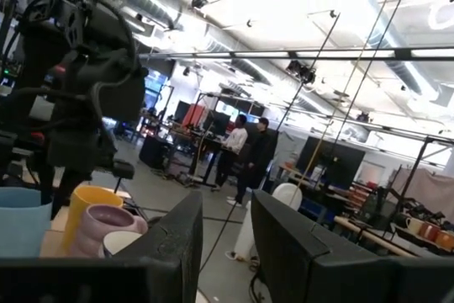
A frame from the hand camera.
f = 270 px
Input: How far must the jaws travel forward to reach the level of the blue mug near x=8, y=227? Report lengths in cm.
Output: Still 16.7 centimetres.
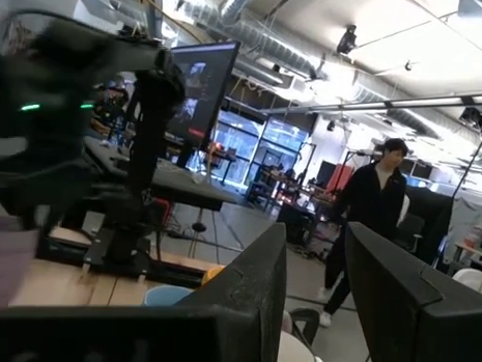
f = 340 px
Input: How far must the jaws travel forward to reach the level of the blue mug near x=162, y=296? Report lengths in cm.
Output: Still 23.6 centimetres.
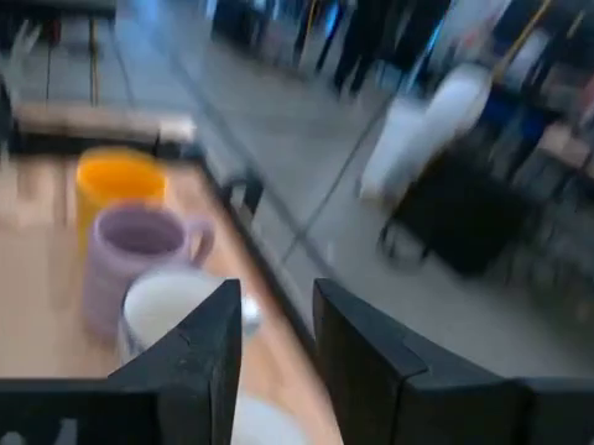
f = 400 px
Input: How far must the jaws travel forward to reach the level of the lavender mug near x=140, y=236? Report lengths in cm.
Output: Still 23.8 centimetres.
